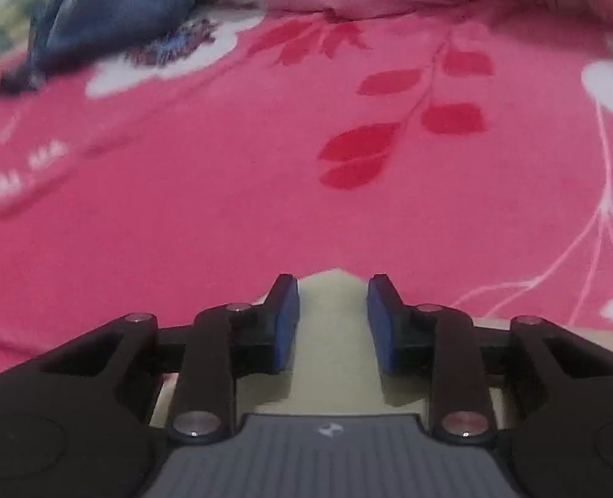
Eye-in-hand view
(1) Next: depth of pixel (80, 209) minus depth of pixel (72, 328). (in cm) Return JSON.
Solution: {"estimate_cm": 8.0}
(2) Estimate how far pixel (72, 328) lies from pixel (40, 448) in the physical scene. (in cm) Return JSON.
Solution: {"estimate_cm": 18.0}
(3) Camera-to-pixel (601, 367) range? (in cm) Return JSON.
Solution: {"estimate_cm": 7.0}
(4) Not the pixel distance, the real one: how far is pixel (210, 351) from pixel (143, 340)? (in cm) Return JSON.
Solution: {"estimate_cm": 1.4}
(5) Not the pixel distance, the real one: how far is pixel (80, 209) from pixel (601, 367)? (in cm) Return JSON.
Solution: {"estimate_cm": 30.9}
